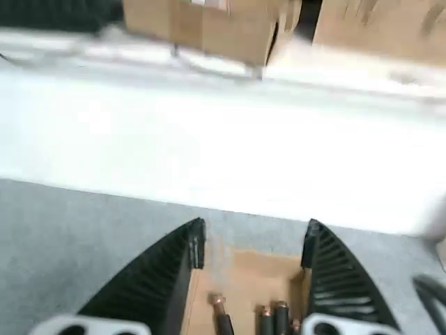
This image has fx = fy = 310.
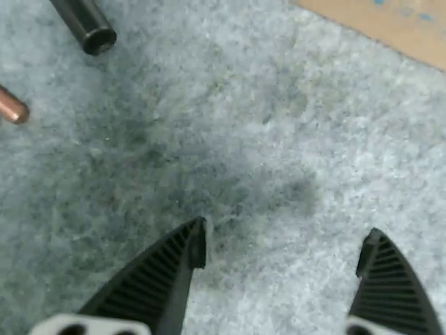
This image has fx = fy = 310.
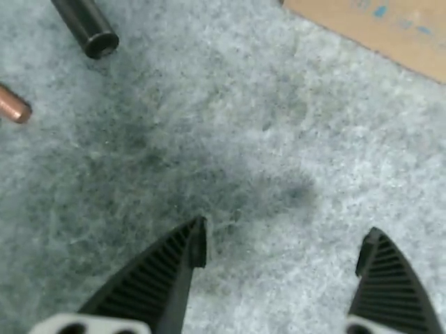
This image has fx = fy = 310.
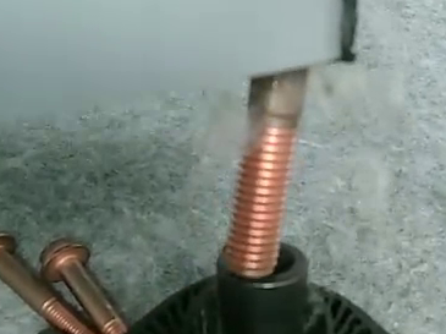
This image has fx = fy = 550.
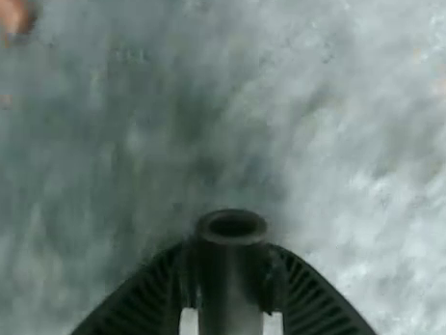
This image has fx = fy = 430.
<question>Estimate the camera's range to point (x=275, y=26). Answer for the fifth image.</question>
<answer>13.8 centimeters</answer>
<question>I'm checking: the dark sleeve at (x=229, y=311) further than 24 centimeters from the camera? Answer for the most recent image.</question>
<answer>No</answer>
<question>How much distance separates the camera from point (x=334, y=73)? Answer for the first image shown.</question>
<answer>34.9 centimeters</answer>
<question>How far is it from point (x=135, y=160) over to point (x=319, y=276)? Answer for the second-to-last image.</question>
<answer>11.2 centimeters</answer>
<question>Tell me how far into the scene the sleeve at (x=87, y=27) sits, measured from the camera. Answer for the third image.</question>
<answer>14.3 centimeters</answer>
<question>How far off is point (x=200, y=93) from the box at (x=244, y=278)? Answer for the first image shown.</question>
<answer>26.0 centimeters</answer>
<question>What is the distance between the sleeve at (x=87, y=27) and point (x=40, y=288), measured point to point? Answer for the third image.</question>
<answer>11.6 centimeters</answer>
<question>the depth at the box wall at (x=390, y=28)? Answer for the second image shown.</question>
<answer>16.2 centimeters</answer>
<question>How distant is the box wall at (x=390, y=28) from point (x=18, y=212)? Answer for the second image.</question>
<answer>19.9 centimeters</answer>
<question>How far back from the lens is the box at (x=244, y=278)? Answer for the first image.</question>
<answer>43.8 centimeters</answer>
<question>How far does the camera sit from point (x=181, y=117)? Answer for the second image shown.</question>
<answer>15.2 centimeters</answer>
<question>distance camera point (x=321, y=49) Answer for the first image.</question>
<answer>39.1 centimeters</answer>
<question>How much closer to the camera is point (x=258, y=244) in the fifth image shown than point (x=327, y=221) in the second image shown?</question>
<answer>4.8 centimeters</answer>
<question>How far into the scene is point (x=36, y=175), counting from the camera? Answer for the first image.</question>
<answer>56.0 centimeters</answer>
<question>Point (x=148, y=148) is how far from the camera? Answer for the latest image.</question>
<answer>13.0 centimeters</answer>
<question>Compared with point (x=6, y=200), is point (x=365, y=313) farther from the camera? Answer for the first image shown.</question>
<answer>No</answer>
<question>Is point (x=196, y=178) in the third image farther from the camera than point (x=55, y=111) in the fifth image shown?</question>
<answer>Yes</answer>
